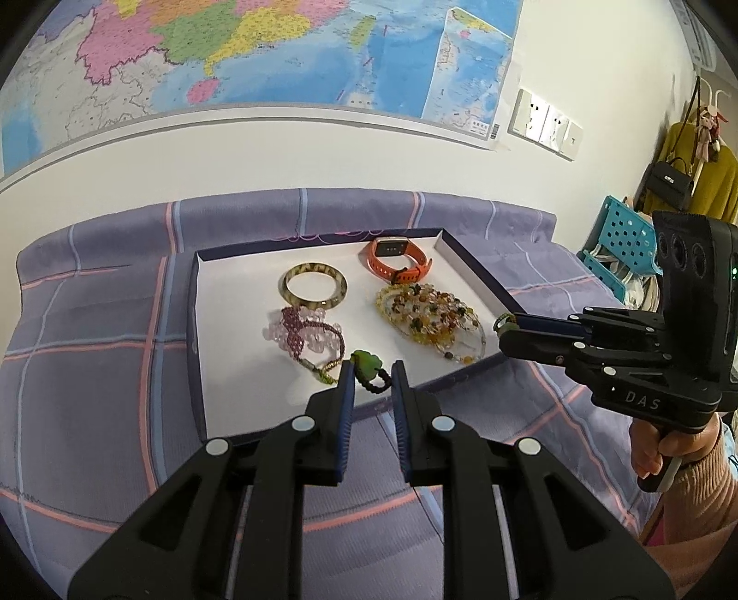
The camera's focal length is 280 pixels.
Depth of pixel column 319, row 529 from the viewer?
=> 12.4 centimeters
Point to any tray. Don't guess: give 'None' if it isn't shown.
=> column 479, row 272
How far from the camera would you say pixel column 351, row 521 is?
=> 13.2 centimeters
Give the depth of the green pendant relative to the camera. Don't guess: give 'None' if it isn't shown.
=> 12.9 centimeters
